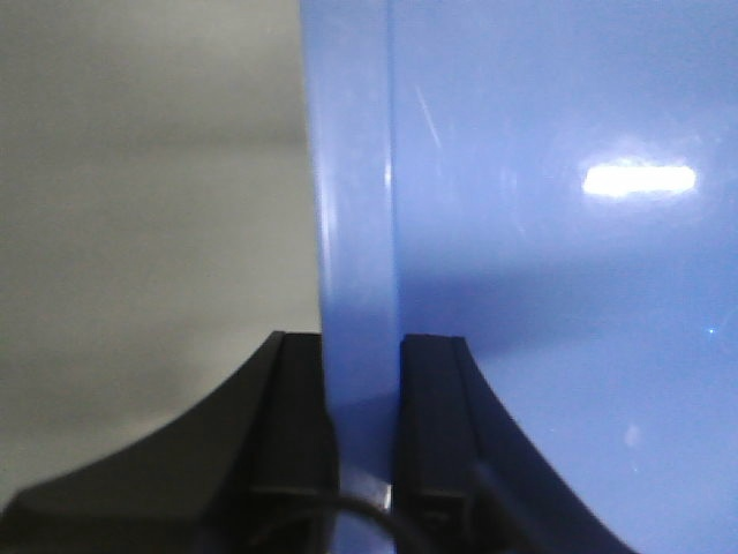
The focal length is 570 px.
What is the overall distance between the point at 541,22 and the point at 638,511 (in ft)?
0.471

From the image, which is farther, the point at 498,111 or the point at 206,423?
the point at 498,111

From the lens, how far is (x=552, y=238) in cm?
14.6

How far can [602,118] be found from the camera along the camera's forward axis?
14.1 centimetres

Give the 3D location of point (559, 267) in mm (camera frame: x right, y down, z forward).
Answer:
(53, 4, 148)

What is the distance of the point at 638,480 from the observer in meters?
0.170

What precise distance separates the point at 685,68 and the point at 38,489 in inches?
6.22

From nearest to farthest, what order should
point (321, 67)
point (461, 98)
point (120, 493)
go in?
point (120, 493)
point (321, 67)
point (461, 98)

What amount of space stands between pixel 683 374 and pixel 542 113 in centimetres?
8.6

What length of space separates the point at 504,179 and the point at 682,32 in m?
0.056

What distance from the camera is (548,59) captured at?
0.137 metres

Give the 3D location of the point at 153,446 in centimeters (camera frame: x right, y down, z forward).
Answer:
(-2.5, 2.4, 7.1)

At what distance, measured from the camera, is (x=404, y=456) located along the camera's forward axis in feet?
0.254

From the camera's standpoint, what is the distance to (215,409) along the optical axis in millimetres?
82

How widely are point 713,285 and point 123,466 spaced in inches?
6.12

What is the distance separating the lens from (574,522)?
6.3 cm

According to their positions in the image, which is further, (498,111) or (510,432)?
(498,111)

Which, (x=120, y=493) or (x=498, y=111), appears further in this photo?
(x=498, y=111)

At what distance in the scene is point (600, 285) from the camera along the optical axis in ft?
0.494

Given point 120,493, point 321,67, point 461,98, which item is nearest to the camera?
point 120,493

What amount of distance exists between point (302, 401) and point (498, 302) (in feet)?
0.252

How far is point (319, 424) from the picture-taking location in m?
0.085

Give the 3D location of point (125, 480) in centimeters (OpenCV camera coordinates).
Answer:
(-2.5, 2.5, 6.2)
